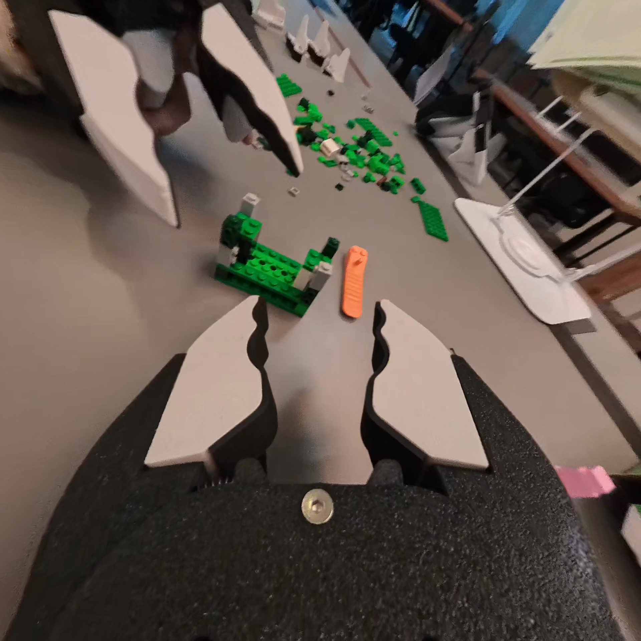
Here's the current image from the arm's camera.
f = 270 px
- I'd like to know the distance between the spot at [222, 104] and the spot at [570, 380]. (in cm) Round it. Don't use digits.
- forty-one centimetres
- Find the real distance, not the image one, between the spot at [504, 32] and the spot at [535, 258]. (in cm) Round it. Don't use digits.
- five hundred forty-eight centimetres
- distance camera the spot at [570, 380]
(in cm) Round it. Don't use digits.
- twenty-nine centimetres
